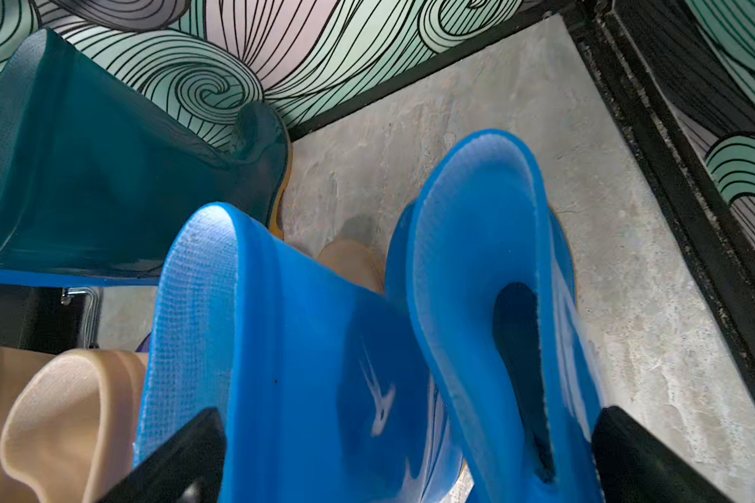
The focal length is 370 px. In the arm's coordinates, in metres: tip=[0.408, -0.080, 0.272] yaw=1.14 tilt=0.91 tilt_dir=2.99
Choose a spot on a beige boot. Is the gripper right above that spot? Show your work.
Beige boot: pixel (69, 430)
Where the gripper would land: (504, 400)
Error right in the picture: about -0.145 m
Error up in the picture: about -0.006 m
Picture right, in the arm's axes = (cos(yaw), sin(yaw)) = (cos(1.14), sin(1.14)) = (0.418, 0.909)
Picture up, in the arm's axes = (-sin(yaw), cos(yaw)) = (-0.909, 0.418)
Move = error right * picture right + error up * picture up = -0.145 * (0.418, 0.909) + (-0.006) * (-0.909, 0.418) = (-0.055, -0.134) m
New position = tip + move = (0.408, -0.080) + (-0.055, -0.134) = (0.353, -0.214) m
Length of the move = sqrt((-0.055)^2 + (-0.134)^2) = 0.145 m
Lined up (within 0.02 m)? 0.145 >= 0.02, so no
